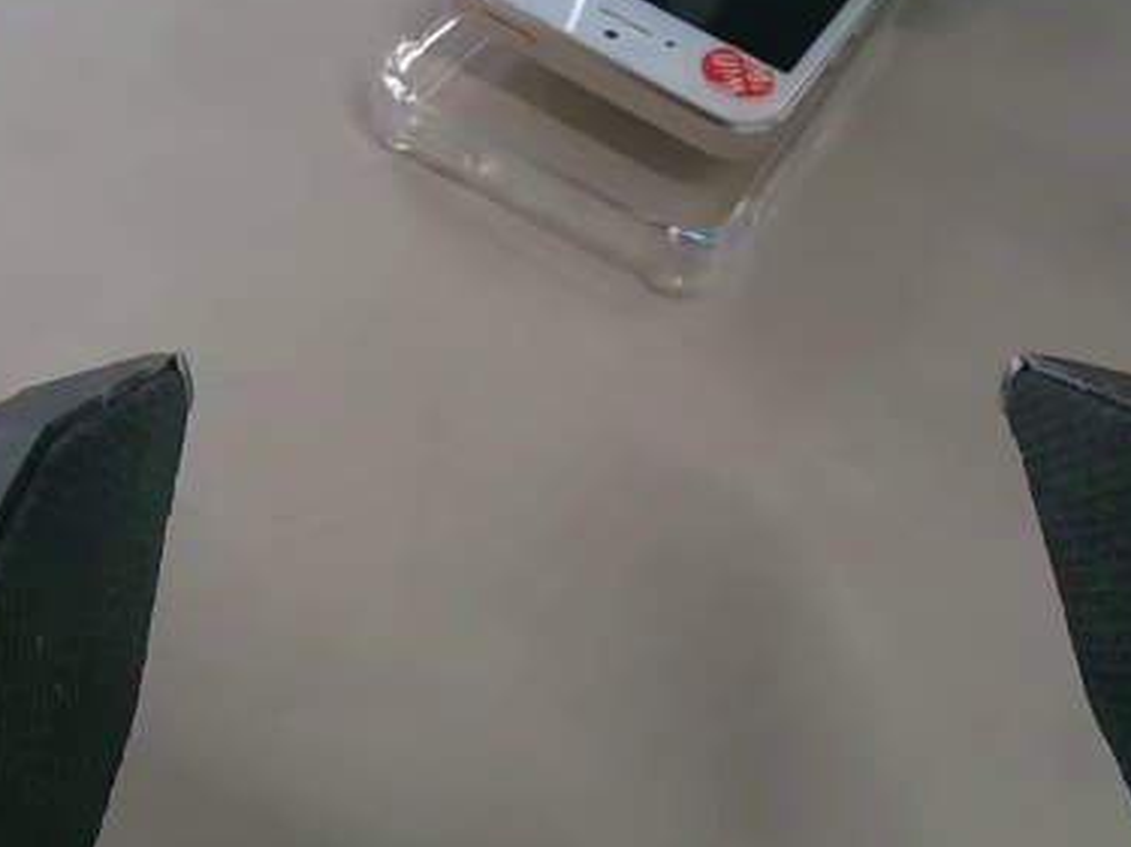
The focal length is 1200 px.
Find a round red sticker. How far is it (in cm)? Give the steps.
Position in the image: (734, 73)
Edges: (704, 58), (771, 91)
Apparent size = √((771 − 704)² + (91 − 58)²) = 75 px
True size ≈ 1.0 cm
Depth = focal length × true size ÷ apparent size = 1200 × 1.0 ÷ 75 = 16.0 cm
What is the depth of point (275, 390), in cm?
12.8
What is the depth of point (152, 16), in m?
0.164
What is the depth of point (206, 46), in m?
0.162
